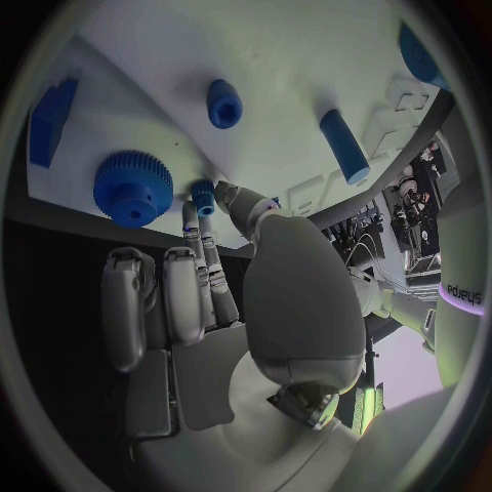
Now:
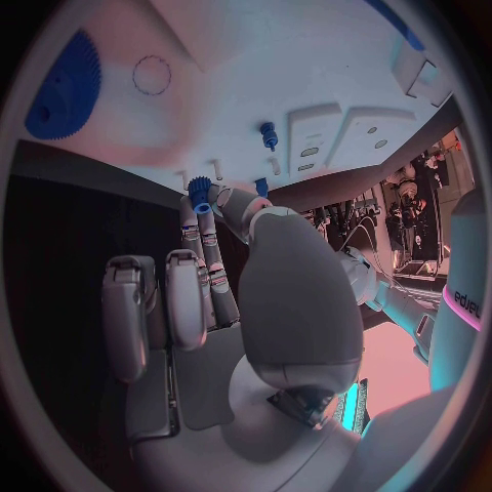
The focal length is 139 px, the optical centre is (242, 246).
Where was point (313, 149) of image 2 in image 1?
[307, 203]
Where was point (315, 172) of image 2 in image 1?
[312, 212]
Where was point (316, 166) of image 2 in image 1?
[311, 210]
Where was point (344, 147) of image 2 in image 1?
[331, 194]
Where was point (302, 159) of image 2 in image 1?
[300, 210]
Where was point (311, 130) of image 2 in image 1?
[304, 195]
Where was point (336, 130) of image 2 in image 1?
[323, 189]
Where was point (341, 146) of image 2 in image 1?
[329, 195]
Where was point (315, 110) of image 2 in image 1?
[305, 184]
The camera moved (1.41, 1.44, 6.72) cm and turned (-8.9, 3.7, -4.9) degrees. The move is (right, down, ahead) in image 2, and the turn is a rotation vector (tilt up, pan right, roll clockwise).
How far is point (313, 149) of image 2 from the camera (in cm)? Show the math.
Match in image 1: (307, 203)
Lens distortion: too large to triangulate
Depth by eye ~ 14.1 cm
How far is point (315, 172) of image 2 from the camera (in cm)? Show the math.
Match in image 1: (312, 212)
Lens distortion: too large to triangulate
Depth by eye ~ 20.7 cm
